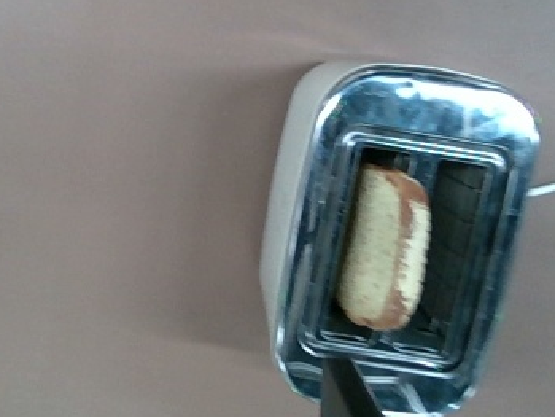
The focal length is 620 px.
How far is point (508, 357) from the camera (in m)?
0.616
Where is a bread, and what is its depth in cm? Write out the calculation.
Position in the image: (390, 231)
Edges: (372, 329), (402, 172)
Size in pixels = √((402 − 372)² + (329 − 172)²) = 160 px
Real size ≈ 10.4 cm
Depth = focal length × real size / size in pixels = 620 × 10.4 / 160 = 40.3 cm
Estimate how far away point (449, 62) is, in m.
0.576
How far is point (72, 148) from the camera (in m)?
0.608
